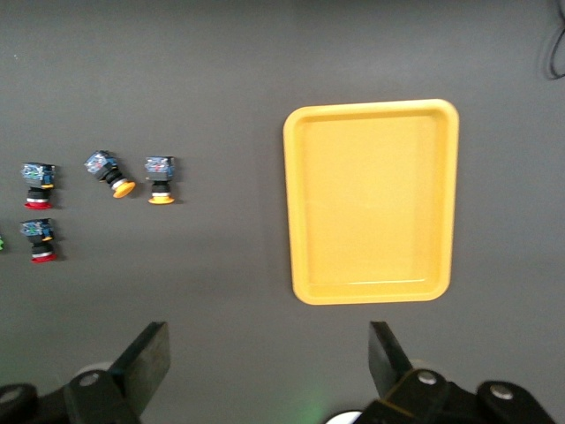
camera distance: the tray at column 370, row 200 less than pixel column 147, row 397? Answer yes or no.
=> no
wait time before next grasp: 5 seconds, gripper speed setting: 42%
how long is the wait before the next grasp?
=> the wait before the next grasp is 5 seconds.
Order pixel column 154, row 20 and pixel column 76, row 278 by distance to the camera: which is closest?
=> Pixel column 154, row 20 is closer.
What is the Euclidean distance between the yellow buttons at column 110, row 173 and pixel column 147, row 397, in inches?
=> Around 20.3 inches.
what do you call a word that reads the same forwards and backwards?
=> a word like that is called a palindrome.
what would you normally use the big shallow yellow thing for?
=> it's normally used for holding or carrying small items.
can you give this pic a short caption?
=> robot gripper above a tidy workspace
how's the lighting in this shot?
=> fairly dim and even
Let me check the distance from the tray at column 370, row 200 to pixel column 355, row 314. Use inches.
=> It comes to 8.6 inches.
